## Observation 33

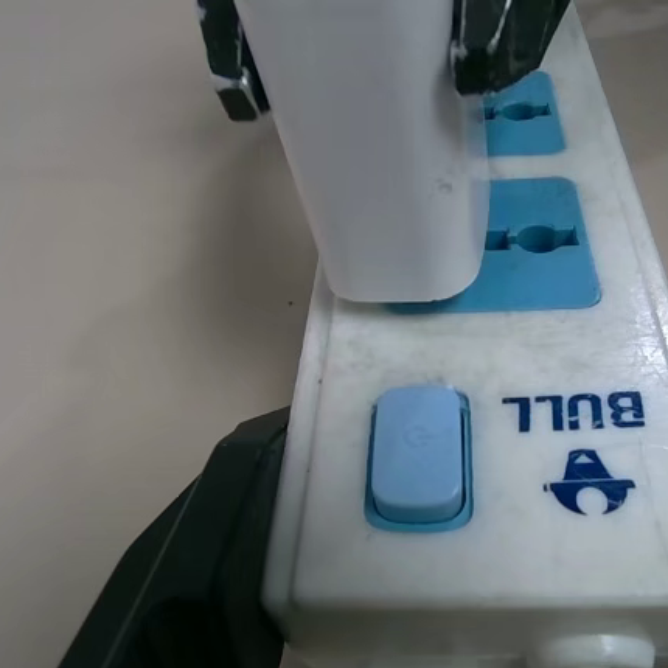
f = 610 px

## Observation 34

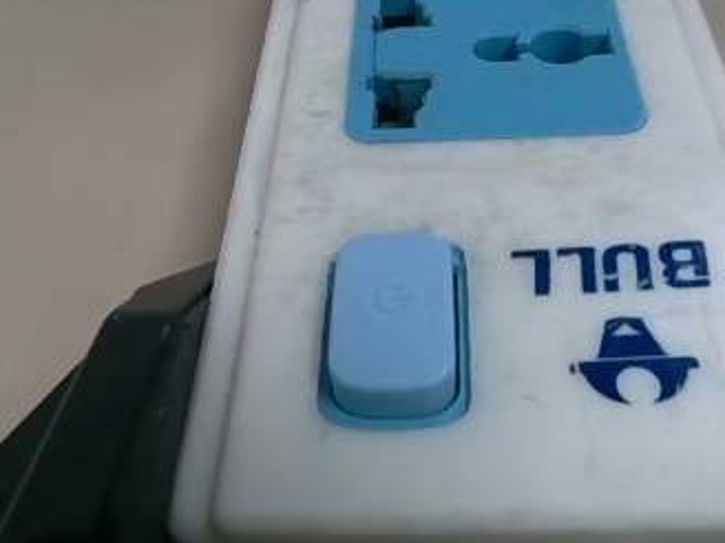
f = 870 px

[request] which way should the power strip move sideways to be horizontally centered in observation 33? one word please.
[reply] left
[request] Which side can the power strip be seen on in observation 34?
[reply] right
